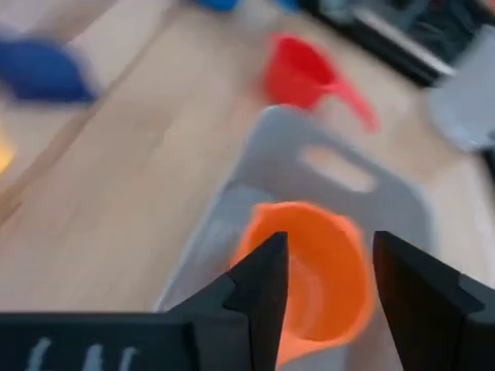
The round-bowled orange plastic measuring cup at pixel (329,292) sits 12.3 cm from the gripper's fingertips.
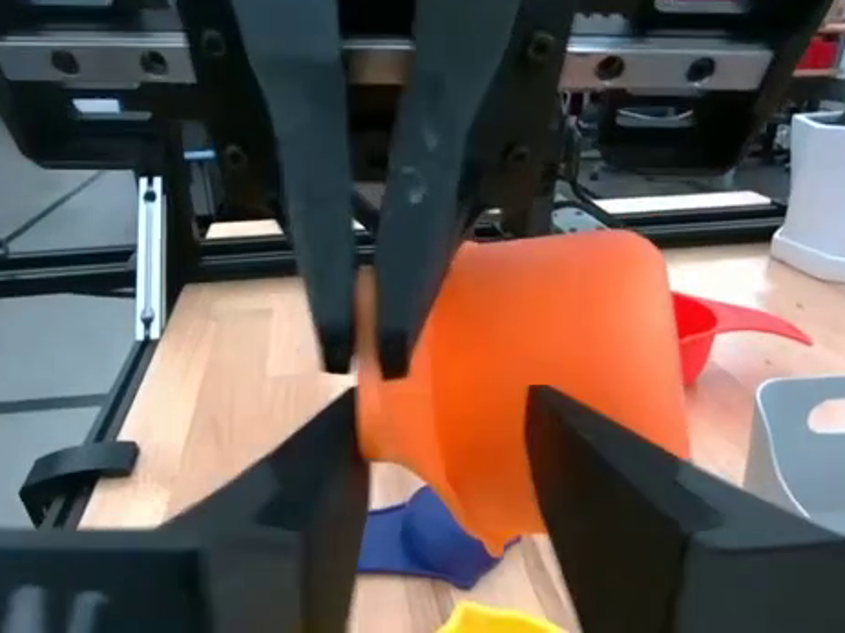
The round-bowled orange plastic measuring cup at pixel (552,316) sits 2.6 cm from the gripper's fingertips.
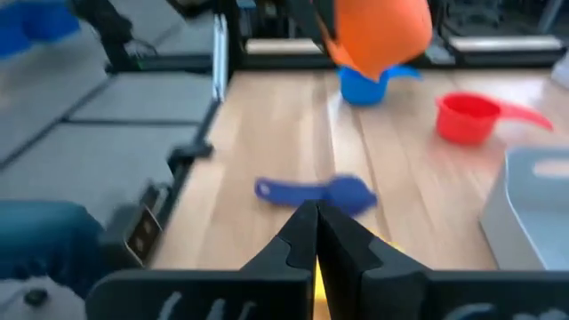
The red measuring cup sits 38.3 cm from the gripper's fingertips.
